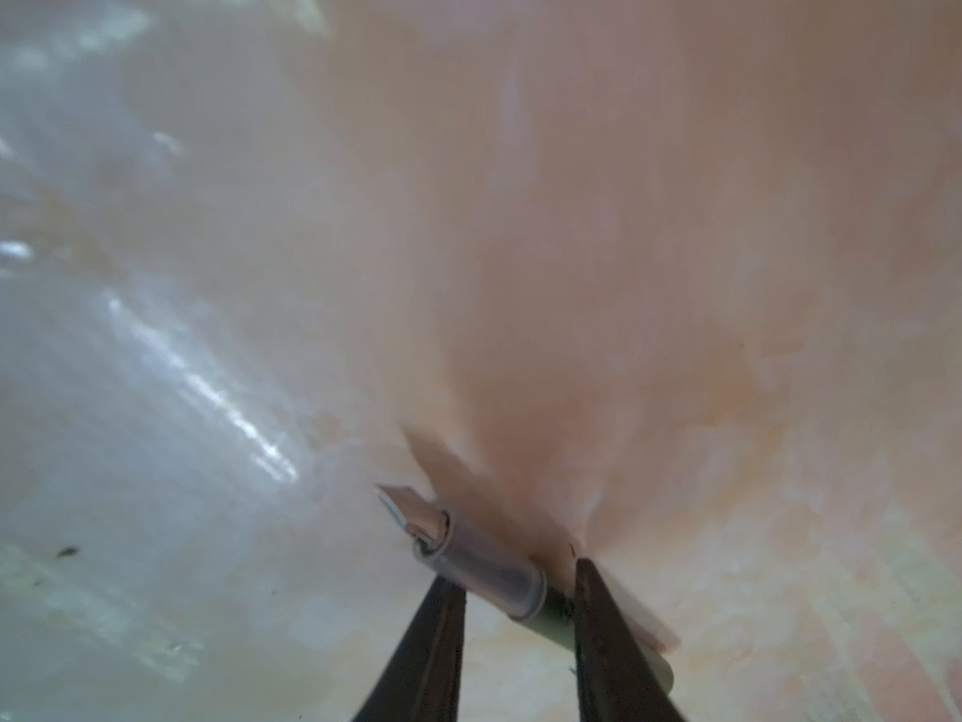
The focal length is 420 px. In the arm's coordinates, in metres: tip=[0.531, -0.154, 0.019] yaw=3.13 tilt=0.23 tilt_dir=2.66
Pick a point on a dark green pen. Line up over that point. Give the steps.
Dark green pen: at (553, 610)
Going straight down, the gripper lands at: (514, 580)
Gap right in the picture ~ 0.007 m
Gap up in the picture ~ -0.004 m
Picture right, in the arm's axes = (cos(yaw), sin(yaw)) = (cos(3.13), sin(3.13)) = (-1.000, 0.012)
Picture up, in the arm's axes = (-sin(yaw), cos(yaw)) = (-0.012, -1.000)
Move = gap right * picture right + gap up * picture up = 0.007 * (-1.000, 0.012) + (-0.004) * (-0.012, -1.000) = (-0.007, 0.004) m
Goal = tip + move = (0.531, -0.154) + (-0.007, 0.004) = (0.524, -0.150) m
Length of the move = sqrt((-0.007)**2 + 0.004**2) = 0.008 m
Lined up to begin with (within 0.02 m)? 0.008 < 0.02, so yes
